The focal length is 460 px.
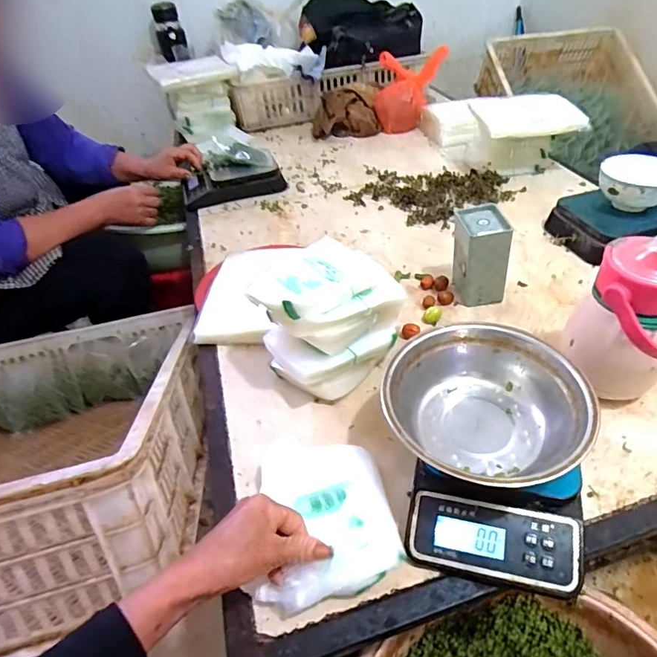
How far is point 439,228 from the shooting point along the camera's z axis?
84.6 centimetres

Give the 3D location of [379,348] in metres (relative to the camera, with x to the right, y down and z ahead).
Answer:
(0.064, 0.025, 0.559)

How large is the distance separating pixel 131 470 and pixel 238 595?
151 mm

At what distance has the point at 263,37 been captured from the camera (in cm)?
134.7

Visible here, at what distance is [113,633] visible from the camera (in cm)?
30.6

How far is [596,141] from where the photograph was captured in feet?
4.149

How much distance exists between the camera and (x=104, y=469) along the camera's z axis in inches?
14.30

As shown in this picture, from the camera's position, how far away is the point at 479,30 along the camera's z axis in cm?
173.8

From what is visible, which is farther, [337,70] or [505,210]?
[337,70]

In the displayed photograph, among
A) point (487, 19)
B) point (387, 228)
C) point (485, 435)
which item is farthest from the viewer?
point (487, 19)

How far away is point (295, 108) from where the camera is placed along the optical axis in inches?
51.87

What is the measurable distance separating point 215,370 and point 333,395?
176 millimetres

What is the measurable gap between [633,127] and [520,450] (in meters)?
1.334

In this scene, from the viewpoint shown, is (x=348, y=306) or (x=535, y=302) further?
(x=535, y=302)

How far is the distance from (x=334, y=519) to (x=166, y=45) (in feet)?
4.764

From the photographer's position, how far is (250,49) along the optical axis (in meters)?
1.309

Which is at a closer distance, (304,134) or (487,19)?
(304,134)

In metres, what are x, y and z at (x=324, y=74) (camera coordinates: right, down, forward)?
(-0.008, -0.691, 1.266)

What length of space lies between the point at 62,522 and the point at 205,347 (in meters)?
0.330

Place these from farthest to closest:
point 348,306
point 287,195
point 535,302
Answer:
point 287,195
point 535,302
point 348,306

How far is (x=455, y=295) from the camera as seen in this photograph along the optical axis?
696mm

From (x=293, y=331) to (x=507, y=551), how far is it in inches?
11.80

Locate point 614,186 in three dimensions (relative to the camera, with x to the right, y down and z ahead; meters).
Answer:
(0.455, -0.226, 0.710)
